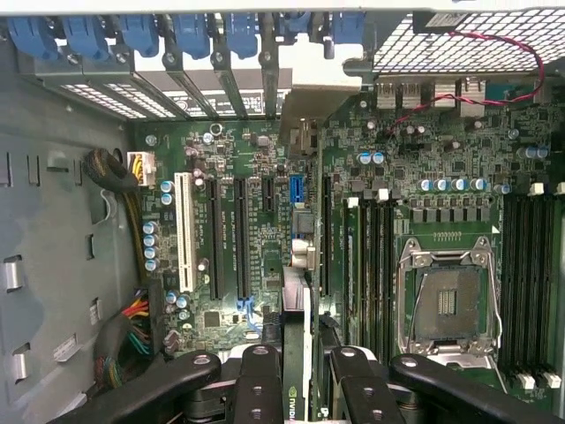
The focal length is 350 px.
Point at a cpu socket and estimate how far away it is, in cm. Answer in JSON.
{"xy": [448, 317], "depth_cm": 26.9}
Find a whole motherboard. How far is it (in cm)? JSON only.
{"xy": [418, 225], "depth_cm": 26.4}
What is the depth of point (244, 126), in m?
0.26
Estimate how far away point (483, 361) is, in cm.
26.5
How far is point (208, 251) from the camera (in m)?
0.26
